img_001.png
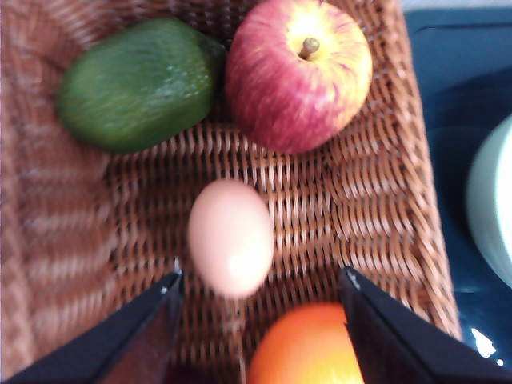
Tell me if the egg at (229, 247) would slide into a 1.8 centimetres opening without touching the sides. No.
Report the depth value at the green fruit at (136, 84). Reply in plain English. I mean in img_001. 15.9 centimetres.
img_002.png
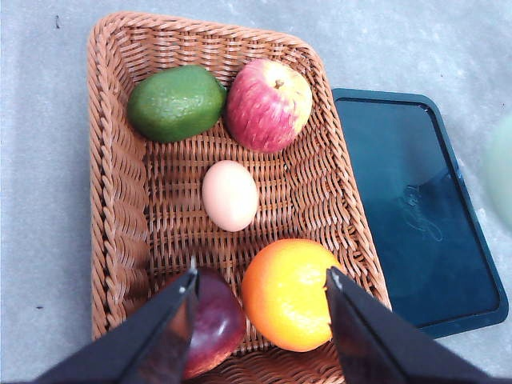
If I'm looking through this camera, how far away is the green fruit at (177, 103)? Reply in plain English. The depth is 27.4 centimetres.
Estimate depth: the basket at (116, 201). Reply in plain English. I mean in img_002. It's about 23.5 centimetres away.
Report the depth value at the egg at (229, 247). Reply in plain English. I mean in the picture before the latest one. About 17.6 centimetres.
